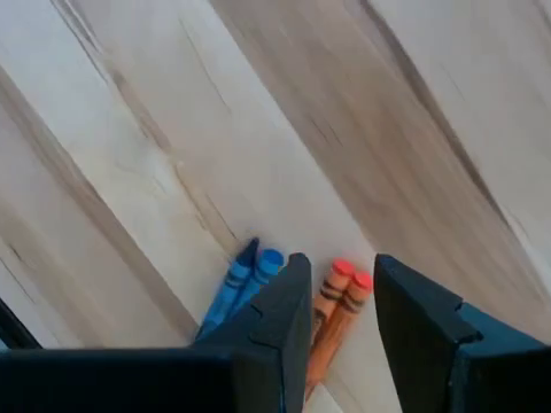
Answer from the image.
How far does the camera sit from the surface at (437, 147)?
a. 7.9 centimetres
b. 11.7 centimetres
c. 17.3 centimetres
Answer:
b
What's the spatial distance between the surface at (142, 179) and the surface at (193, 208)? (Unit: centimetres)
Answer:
2.4 centimetres
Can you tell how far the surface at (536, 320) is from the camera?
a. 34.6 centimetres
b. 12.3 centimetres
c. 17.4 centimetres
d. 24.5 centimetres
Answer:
b
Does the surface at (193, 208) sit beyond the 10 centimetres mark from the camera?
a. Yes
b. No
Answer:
a
